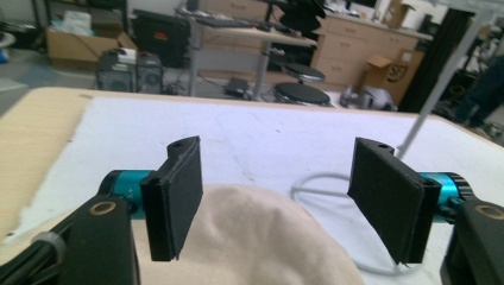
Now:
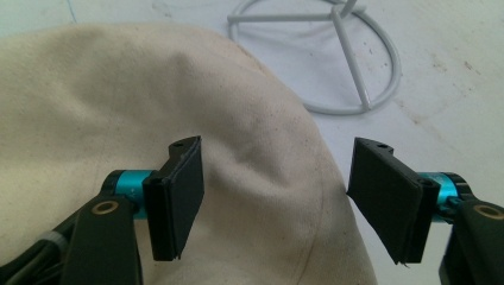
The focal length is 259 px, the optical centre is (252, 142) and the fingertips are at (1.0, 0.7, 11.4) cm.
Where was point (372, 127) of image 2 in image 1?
out of view
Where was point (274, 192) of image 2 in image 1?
out of view
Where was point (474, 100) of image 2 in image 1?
out of view
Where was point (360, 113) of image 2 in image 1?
[394, 275]
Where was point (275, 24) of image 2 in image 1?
[324, 196]
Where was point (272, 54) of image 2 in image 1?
[322, 217]
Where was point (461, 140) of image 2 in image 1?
out of view
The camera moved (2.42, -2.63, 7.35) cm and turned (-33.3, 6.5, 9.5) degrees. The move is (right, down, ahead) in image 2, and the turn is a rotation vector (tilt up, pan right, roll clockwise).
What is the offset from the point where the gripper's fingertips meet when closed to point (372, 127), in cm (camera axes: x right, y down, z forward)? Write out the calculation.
Match in image 1: out of view, so can't triangulate
Estimated depth ≈ 17.3 cm
Right of the camera = (x − centre x) × depth / focal length = (372 − 252) × 17.3 / 259 = 8.0 cm
Down from the camera = (y − centre y) × depth / focal length = (127 − 142) × 17.3 / 259 = -1.0 cm
From the fingertips = (right, down, depth) − fingertips = (8.0, -1.0, 17.3) − (1.0, 0.7, 11.4) = (7.0, -1.7, 5.9) cm
If I closed now, would that point be between the fingertips? no
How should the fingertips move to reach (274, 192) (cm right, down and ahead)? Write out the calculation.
Match in image 1: out of view, so can't triangulate
Estimated depth ≈ 8.8 cm
Right of the camera = (x − centre x) × depth / focal length = (274 − 252) × 8.8 / 259 = 0.7 cm
Down from the camera = (y − centre y) × depth / focal length = (192 − 142) × 8.8 / 259 = 1.7 cm
From the fingertips = (right, down, depth) − fingertips = (0.7, 1.7, 8.8) − (1.0, 0.7, 11.4) = (-0.3, 1.0, -2.6) cm
If I closed now, would that point be between the fingertips? maybe
